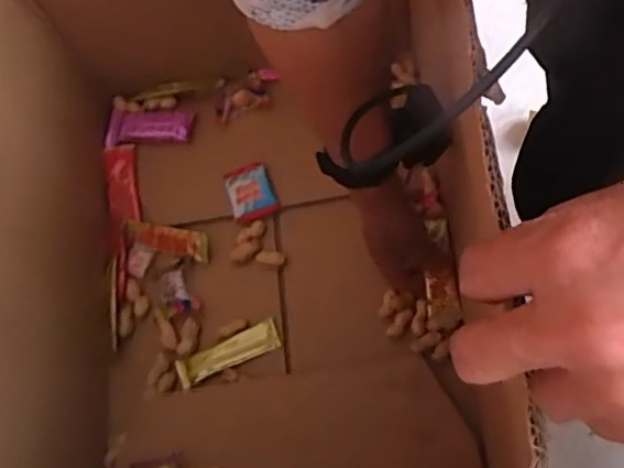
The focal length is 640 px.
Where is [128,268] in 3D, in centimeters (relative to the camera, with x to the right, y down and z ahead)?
(-18.2, 3.7, 70.6)

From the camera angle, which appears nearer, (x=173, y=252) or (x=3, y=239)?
(x=3, y=239)

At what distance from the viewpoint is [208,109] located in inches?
30.34

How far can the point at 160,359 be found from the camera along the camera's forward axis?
66.8 cm

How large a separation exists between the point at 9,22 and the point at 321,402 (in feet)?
1.462

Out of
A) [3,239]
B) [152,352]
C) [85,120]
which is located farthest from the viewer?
[85,120]

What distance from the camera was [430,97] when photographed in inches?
18.51

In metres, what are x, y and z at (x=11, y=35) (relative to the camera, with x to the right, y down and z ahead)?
(-0.262, -0.176, 0.647)

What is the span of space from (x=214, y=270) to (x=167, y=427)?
16.4 cm

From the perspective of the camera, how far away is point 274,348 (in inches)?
26.12

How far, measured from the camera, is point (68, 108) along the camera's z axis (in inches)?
28.54

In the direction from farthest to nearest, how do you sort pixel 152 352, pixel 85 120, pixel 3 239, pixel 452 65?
pixel 85 120
pixel 152 352
pixel 3 239
pixel 452 65

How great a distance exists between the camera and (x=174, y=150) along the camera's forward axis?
2.481ft

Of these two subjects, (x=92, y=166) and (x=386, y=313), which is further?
(x=92, y=166)

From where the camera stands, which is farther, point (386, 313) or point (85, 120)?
point (85, 120)

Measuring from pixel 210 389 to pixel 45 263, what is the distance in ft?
0.628

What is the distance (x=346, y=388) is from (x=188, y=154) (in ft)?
1.038

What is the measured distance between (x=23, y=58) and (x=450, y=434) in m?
0.529

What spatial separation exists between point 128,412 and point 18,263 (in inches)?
6.54

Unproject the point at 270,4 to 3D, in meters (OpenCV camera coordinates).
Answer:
(-0.019, -0.114, 0.336)

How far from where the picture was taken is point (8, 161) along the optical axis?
0.619 metres

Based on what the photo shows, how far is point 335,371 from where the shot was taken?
63.2cm

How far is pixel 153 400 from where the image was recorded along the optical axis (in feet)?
2.135
